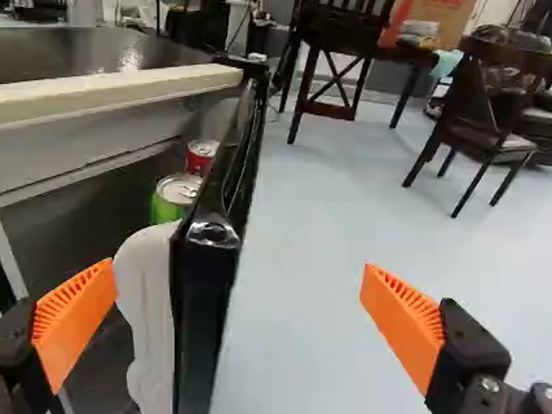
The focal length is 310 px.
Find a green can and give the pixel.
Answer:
(173, 198)

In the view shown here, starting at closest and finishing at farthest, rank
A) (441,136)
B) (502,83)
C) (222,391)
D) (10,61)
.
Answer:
1. (10,61)
2. (222,391)
3. (502,83)
4. (441,136)

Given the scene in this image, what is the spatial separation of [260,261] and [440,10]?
227.4cm

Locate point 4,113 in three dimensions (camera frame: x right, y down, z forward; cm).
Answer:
(-25.4, -8.8, 25.9)

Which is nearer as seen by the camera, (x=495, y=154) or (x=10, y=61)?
(x=10, y=61)

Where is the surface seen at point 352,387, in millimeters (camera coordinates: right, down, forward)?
(220, 530, 950)

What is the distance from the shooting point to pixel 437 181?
2319 millimetres

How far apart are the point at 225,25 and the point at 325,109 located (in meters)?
1.101

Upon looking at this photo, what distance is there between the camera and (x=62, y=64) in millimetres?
372

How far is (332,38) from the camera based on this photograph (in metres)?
1.961

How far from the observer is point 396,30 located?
224.7 cm

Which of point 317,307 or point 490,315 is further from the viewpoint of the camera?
point 490,315

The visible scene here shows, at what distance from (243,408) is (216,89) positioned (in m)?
0.802

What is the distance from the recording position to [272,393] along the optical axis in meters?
0.878

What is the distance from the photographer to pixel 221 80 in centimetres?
49.4

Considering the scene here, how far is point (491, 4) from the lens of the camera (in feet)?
23.698

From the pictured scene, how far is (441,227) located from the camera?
181.2 cm

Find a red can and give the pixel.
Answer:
(203, 155)

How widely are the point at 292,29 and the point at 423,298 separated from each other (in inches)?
110.05
